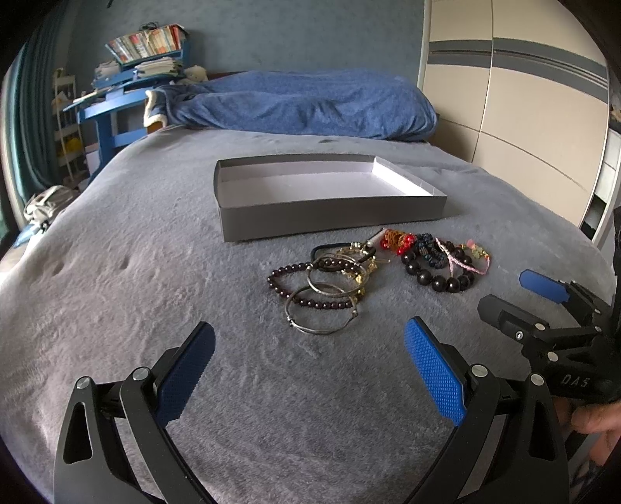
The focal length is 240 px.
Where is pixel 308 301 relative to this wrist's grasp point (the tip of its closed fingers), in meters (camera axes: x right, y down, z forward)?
(-0.001, -0.002, 0.041)

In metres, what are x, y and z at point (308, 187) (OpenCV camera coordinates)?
(-0.004, -0.103, 0.349)

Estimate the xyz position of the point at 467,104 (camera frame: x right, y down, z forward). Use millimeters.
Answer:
(1117, -1084, 1177)

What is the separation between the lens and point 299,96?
3.020 ft

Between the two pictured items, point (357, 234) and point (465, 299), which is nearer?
point (465, 299)

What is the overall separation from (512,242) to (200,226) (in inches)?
17.71

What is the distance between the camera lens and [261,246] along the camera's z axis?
0.727 feet

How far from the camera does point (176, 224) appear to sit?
0.805 ft

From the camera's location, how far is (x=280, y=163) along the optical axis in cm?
37.0

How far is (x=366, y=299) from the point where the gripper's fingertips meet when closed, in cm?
6.3

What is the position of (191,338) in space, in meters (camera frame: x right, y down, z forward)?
(-0.050, 0.034, 0.087)

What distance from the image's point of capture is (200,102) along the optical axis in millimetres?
813

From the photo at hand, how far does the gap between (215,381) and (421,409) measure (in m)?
0.12

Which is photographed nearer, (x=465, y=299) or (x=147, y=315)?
(x=147, y=315)

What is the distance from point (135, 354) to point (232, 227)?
0.14 m

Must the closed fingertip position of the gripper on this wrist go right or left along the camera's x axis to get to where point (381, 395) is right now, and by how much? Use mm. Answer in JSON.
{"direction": "right", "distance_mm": 39}

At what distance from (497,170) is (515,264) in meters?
1.36

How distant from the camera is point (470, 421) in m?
0.04

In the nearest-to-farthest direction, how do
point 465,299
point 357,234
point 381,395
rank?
point 381,395, point 465,299, point 357,234

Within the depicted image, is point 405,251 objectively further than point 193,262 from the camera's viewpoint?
Yes

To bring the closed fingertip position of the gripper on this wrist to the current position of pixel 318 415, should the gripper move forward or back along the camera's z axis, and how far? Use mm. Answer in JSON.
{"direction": "back", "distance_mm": 29}

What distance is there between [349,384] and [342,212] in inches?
6.59

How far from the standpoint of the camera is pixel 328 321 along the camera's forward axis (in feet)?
0.52

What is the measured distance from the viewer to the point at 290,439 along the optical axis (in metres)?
0.09

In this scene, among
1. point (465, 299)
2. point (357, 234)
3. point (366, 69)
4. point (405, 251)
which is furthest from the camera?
point (366, 69)

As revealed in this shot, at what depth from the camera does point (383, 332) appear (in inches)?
5.92

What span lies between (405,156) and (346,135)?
0.39 m
